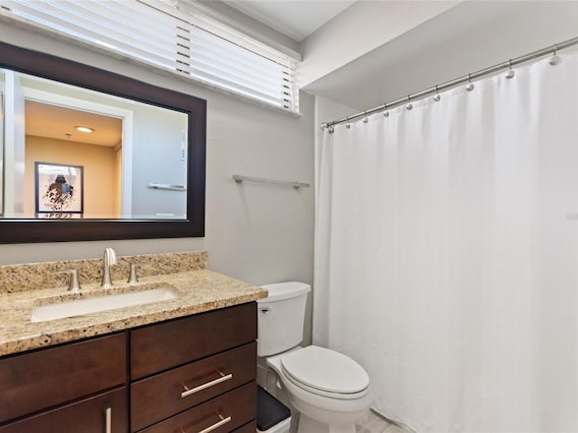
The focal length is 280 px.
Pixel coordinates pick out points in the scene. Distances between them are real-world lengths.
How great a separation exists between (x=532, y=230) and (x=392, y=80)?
46.7 inches

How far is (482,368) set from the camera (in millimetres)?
1402

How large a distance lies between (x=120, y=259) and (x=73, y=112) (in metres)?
0.67

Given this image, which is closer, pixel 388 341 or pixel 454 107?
pixel 454 107

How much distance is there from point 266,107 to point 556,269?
168 centimetres

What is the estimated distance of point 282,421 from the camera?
132 cm

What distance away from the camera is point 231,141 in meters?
1.66

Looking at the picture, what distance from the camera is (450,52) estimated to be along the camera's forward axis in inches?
61.2

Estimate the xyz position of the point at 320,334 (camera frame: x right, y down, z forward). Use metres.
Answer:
(0.23, 0.89, 2.12)

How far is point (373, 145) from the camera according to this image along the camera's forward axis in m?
1.84

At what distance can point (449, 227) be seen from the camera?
1.52m

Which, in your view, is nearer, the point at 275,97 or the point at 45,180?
the point at 45,180

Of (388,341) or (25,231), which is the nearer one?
(25,231)

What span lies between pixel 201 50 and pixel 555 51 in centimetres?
162

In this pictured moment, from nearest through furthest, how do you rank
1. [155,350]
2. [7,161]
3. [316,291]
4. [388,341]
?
[155,350], [7,161], [388,341], [316,291]

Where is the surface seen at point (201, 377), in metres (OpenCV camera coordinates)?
(-0.30, 0.55, 0.96)

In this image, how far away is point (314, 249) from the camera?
2154 millimetres

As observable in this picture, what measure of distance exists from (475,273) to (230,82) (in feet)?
5.49

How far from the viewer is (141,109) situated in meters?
1.35

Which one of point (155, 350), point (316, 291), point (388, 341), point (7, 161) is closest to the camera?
point (155, 350)

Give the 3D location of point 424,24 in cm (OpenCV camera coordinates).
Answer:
(63, -89, 134)

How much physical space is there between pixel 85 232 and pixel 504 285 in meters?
1.89

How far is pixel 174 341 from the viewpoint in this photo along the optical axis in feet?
2.92
